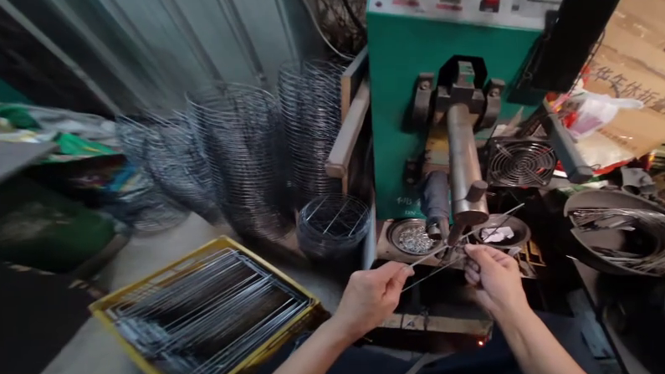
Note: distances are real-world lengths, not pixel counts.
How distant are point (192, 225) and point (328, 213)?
0.776 m

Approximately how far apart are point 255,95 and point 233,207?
502 mm

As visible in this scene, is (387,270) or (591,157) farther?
(591,157)

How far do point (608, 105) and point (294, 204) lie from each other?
106.0cm

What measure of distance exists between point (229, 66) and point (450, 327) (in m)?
1.551

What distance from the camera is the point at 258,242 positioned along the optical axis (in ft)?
4.190

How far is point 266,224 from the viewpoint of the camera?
3.719ft

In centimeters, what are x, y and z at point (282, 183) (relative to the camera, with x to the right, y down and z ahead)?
(-16.8, -1.3, 105.1)

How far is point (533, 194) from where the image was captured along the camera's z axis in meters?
0.793

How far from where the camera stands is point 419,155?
0.649 m

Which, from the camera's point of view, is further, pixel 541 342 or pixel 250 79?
pixel 250 79

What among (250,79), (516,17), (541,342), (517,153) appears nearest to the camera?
(541,342)

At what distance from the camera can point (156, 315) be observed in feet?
3.163

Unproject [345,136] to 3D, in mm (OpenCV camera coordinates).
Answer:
(25, -111, 464)

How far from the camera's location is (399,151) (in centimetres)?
66.8

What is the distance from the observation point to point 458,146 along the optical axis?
34.3 centimetres

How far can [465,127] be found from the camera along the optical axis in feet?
1.248

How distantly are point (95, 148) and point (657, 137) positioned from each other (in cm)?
223.9

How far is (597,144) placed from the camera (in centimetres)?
64.8

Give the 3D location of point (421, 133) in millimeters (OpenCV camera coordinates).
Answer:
(209, -170, 606)

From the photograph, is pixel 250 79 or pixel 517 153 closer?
pixel 517 153

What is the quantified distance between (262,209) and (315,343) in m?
0.829

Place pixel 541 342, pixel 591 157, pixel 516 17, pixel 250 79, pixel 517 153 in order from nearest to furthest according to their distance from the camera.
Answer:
pixel 541 342, pixel 516 17, pixel 517 153, pixel 591 157, pixel 250 79
